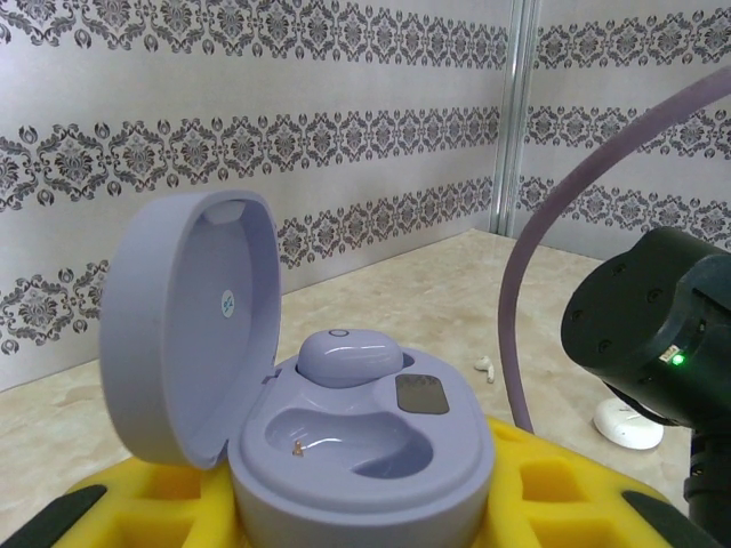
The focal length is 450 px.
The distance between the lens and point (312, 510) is 0.055 metres.
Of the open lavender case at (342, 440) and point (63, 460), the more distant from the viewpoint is point (63, 460).
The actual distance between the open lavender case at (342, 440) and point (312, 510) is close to 0.019 metres.
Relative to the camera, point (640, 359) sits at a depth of 0.165 metres.
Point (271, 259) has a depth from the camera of 0.102 metres.
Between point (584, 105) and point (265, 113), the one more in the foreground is point (265, 113).
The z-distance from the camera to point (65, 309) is 0.443 metres.
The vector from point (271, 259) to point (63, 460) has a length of 0.354 metres.
